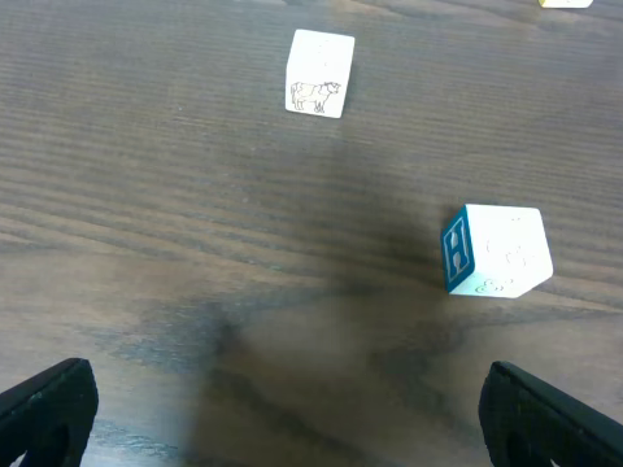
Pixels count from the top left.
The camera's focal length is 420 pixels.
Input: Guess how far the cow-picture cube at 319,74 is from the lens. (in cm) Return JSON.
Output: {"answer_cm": 20.4}
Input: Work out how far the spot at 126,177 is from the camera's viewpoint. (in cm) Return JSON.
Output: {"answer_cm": 20.4}
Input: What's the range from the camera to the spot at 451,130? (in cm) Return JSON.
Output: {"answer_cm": 23.3}
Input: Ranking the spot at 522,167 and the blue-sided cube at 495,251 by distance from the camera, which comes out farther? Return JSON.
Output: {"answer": "spot at 522,167"}
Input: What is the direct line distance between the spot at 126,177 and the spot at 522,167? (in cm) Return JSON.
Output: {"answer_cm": 20.3}
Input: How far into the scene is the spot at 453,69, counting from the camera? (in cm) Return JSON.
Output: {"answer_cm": 25.3}
